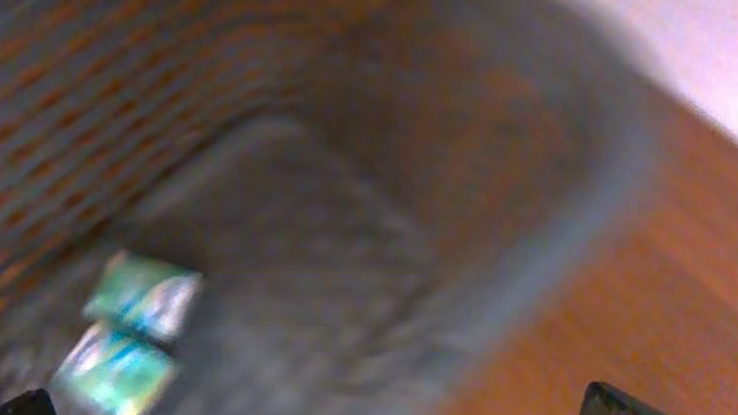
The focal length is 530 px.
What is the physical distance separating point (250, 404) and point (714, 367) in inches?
15.75

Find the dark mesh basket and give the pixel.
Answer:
[514,229]

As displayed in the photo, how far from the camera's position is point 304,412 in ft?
1.318

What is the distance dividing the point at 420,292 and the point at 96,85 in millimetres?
294

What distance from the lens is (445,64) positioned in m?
0.315

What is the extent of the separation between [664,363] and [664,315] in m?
0.044

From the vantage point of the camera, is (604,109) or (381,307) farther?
(381,307)

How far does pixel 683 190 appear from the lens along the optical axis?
1.788 feet

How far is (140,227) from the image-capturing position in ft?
1.495

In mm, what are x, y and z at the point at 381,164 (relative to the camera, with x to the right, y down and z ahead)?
(10, -37, 470)

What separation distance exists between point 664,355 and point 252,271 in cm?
36.8

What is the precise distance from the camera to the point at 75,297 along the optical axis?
0.431 m

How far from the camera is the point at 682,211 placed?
53.6 cm

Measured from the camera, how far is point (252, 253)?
45.5 cm

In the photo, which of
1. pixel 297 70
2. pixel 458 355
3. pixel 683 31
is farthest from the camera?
pixel 683 31

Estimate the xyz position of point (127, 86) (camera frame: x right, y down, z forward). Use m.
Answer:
(-0.173, -0.086, 0.365)

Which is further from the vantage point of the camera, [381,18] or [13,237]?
[13,237]

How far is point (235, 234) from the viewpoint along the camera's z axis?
18.16 inches
